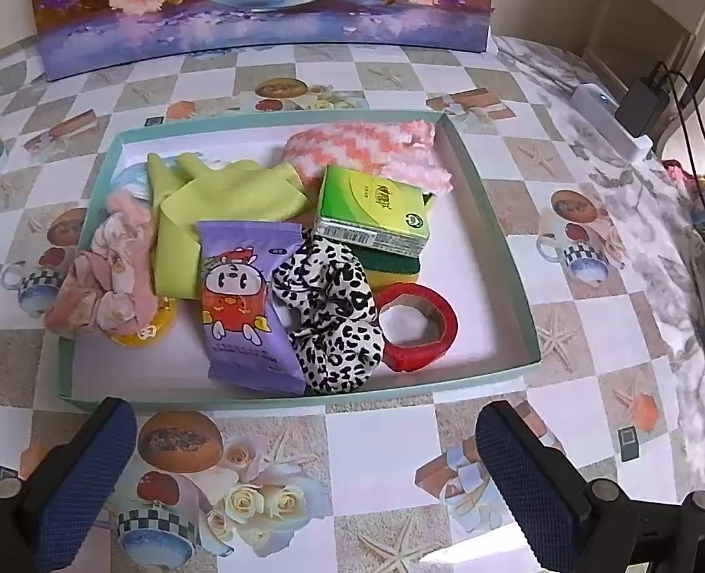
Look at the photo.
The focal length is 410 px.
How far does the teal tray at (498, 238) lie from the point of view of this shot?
27.5 cm
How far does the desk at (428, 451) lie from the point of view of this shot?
22.5 cm
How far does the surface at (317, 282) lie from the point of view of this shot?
23.5 cm
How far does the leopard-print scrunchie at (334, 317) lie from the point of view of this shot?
22.0 cm
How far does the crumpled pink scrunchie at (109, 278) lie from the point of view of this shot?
21.2 cm
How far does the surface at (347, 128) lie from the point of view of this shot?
26.5 cm
